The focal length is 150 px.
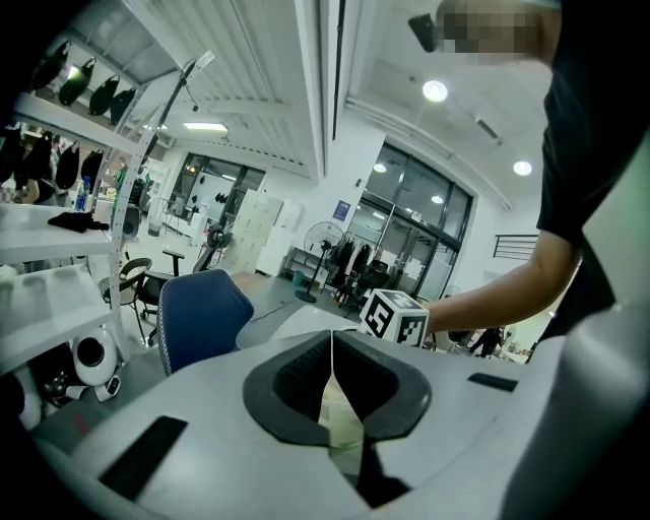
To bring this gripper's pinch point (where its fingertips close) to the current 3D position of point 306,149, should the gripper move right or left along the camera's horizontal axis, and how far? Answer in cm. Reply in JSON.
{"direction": "left", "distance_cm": 38.4}

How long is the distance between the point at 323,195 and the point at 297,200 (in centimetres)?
64.0

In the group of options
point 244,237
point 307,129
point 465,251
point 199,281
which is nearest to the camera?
point 199,281

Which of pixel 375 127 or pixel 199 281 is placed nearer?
pixel 199 281

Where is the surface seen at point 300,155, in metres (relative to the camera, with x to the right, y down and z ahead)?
(-0.634, -2.207, 2.946)

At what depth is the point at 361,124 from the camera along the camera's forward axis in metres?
3.35

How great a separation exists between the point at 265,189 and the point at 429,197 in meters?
4.54

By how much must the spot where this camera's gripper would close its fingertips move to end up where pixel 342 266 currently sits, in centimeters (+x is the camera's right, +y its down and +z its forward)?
(30.9, 16.6, 345.8)

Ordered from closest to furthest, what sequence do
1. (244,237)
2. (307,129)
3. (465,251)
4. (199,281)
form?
1. (199,281)
2. (307,129)
3. (244,237)
4. (465,251)

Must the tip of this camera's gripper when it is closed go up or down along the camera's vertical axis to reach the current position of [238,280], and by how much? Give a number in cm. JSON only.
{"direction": "down", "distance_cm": 37.7}

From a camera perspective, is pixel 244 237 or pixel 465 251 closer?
pixel 244 237

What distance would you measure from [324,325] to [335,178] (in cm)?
361.9

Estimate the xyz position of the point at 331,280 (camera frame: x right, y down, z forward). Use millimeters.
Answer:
(60, 608, 3906)

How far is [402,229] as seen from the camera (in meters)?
3.90

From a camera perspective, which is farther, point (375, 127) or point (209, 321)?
point (375, 127)

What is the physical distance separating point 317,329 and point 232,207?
456.0cm

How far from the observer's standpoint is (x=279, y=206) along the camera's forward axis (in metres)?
3.10

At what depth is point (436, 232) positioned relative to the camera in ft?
12.64

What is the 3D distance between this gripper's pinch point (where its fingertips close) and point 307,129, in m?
2.34

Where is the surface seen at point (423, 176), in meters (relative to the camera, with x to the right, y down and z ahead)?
(2.790, -2.420, 3.839)

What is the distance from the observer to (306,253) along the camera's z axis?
11.655ft

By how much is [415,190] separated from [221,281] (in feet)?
16.00

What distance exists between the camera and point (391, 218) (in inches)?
151.12

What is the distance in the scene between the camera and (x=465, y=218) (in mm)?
3933

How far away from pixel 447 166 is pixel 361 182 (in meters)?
2.79

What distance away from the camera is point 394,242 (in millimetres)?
3922

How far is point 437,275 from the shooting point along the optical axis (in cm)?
404.1
